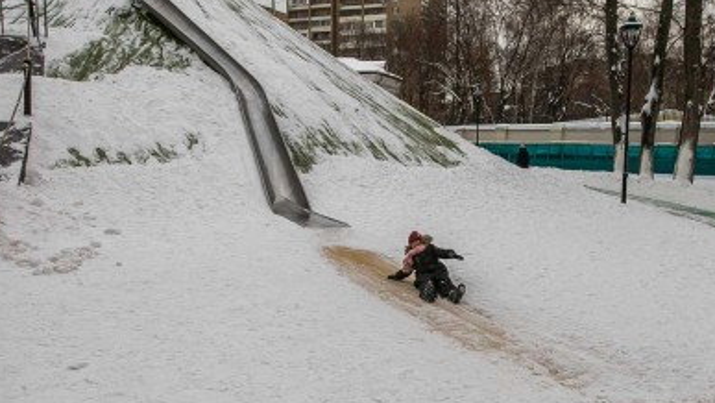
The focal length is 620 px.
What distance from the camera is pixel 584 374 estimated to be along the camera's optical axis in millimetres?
5562

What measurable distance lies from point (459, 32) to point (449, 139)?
108 feet

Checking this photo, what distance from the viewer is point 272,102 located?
1302cm

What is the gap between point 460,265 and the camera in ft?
28.9

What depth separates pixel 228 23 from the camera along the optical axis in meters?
16.4

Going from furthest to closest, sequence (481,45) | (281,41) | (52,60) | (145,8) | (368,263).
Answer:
(481,45) → (281,41) → (145,8) → (52,60) → (368,263)

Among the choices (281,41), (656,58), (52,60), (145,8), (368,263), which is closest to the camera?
(368,263)

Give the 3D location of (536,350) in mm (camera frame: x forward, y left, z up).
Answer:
(6052, -1696, -1438)

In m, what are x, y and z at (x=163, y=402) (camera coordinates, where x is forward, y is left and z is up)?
(4.06, 1.34, -1.39)

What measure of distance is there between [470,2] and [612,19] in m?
26.4

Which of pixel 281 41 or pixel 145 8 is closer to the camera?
pixel 145 8

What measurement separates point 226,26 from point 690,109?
1398 centimetres

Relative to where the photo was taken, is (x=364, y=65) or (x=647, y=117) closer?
(x=647, y=117)

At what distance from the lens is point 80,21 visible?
1448cm

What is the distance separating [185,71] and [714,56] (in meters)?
22.9

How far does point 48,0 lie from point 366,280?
524 inches

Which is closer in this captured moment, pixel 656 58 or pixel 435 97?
pixel 656 58

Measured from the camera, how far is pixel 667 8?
20.8 meters

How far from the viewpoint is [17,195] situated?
7.71 m

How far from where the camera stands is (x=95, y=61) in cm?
1254

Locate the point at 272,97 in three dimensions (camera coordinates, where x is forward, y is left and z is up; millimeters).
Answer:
(13267, 1846, 2200)

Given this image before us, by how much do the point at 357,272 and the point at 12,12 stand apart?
13797 mm

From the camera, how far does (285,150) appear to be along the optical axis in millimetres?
11288
